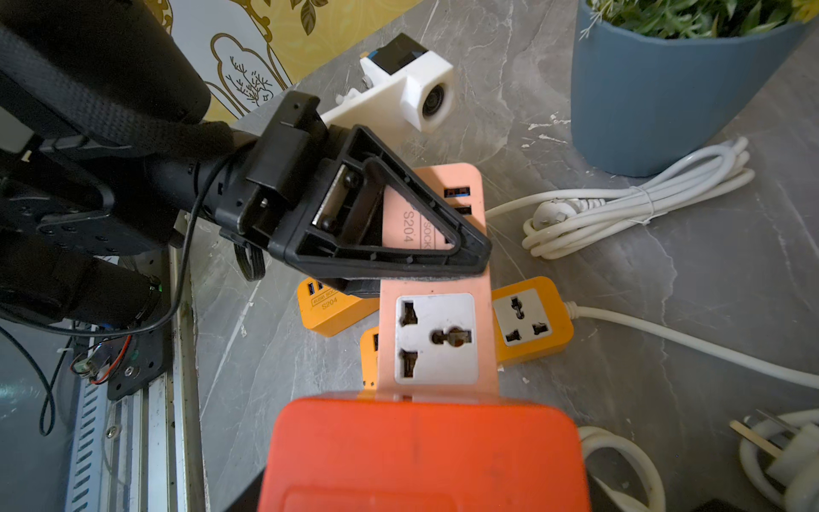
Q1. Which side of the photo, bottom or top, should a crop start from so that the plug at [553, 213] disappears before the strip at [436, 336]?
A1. top

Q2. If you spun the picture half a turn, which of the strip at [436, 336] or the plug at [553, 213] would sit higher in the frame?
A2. the strip

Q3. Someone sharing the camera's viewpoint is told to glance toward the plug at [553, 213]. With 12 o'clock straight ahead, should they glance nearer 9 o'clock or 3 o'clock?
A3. 3 o'clock

